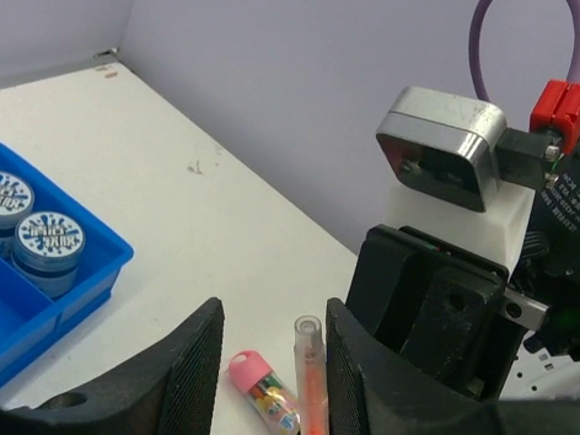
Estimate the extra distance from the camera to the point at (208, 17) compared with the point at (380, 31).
about 0.111 metres
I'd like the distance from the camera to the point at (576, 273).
about 0.229 metres
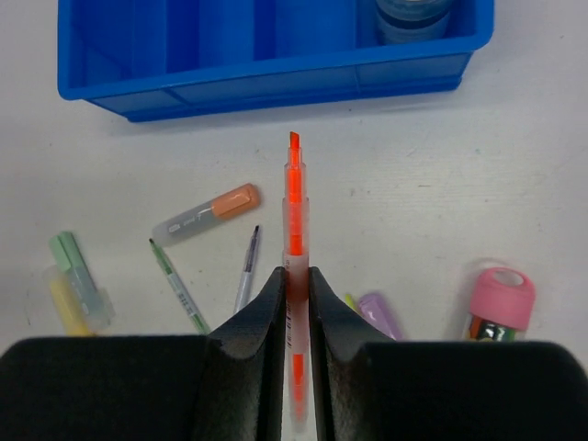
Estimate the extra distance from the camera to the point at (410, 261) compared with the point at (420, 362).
about 0.284 metres
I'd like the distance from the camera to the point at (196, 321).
about 0.359 metres
